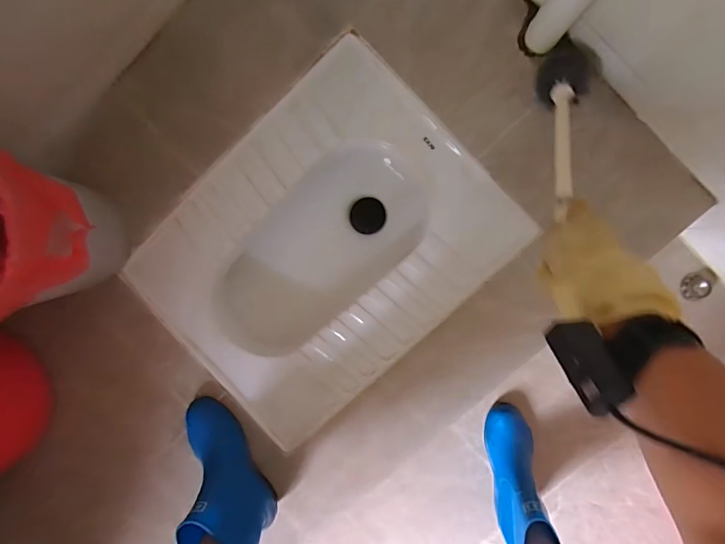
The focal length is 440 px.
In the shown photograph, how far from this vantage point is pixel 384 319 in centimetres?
73.5

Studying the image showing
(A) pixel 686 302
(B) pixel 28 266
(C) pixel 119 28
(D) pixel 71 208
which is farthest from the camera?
(A) pixel 686 302

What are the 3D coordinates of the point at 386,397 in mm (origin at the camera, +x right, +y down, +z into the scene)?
(39, 210, 733)

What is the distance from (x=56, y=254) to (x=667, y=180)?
0.874 metres

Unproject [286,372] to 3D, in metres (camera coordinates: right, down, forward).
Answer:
(-0.130, 0.172, 0.741)

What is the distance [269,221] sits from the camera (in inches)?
29.78

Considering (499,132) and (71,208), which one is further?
(499,132)

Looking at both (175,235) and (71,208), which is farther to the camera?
(175,235)

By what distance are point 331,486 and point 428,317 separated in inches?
13.18

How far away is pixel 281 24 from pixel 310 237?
358 mm

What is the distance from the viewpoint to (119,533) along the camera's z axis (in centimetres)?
82.7

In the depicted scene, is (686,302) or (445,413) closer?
(445,413)

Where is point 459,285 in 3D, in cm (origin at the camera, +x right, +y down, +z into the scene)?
(16.0, 2.3, 73.0)

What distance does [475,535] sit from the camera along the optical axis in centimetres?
92.2

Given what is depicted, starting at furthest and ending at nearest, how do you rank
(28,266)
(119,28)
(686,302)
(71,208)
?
(686,302) → (119,28) → (71,208) → (28,266)

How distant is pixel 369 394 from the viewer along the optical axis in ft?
2.407

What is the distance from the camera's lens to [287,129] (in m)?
0.716

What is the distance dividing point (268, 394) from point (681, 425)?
1.986 feet

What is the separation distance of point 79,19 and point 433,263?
653 mm

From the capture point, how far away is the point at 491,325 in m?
0.725

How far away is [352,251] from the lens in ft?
2.759

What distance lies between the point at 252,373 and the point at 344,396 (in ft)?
0.571

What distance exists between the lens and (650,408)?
0.283 m
